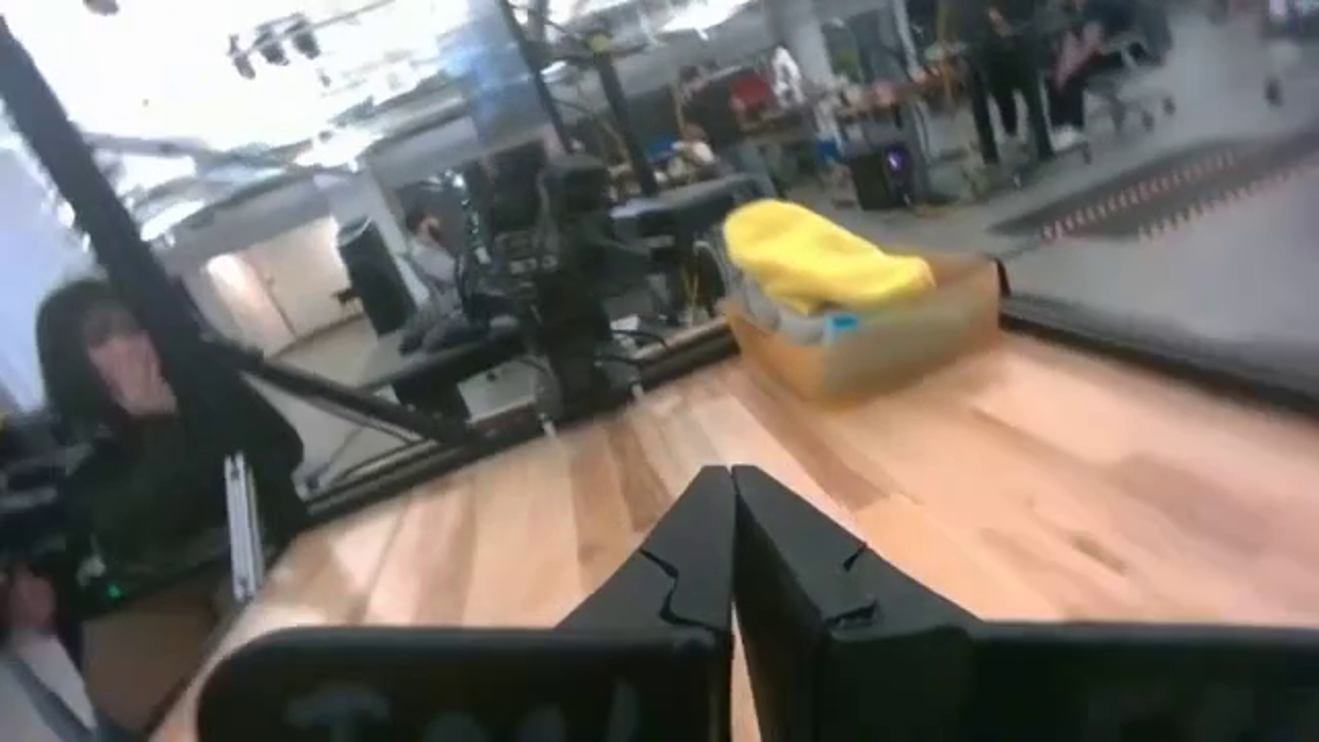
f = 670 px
Estimate the physical length of the yellow towel seen at (821, 271) from the picture. Answer in centimetres. Just the number. 16.9
distance from camera to the yellow towel seen at (821, 271) in centimetres? Just the number. 58.4
